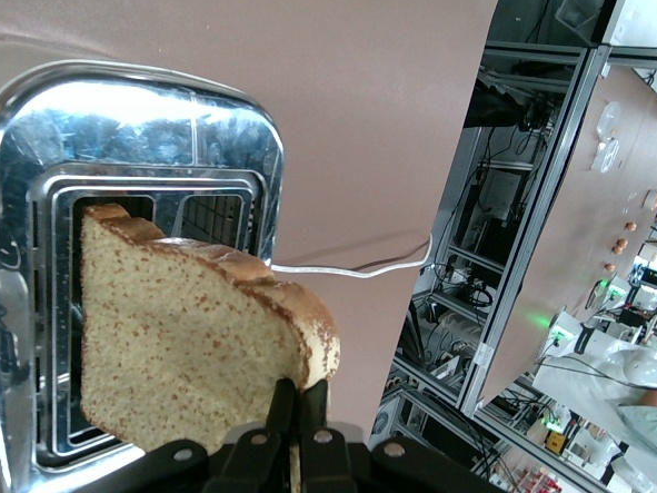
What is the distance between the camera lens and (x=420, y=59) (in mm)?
583

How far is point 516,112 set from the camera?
4.721 ft

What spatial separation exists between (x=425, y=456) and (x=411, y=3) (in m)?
0.56

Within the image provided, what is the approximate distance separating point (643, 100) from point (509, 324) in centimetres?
90.3

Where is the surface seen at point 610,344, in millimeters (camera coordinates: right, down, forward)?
(1219, 422, 1837)

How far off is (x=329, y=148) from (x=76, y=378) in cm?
38.6

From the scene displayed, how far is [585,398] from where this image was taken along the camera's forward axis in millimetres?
2040

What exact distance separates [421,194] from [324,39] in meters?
0.33

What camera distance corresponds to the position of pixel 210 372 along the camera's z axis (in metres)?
0.17

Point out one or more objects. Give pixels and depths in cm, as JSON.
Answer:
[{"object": "bread", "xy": [188, 349], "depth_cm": 17.4}]

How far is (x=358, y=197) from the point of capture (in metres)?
0.60

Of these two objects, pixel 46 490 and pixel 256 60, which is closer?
pixel 46 490

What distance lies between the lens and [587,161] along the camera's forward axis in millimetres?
1291

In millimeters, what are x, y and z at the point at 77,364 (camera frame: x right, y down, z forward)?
(-125, 59, 213)

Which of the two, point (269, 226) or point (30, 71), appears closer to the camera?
point (30, 71)

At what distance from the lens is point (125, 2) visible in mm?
323

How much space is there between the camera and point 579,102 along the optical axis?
1.12 m

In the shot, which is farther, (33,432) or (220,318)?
(33,432)
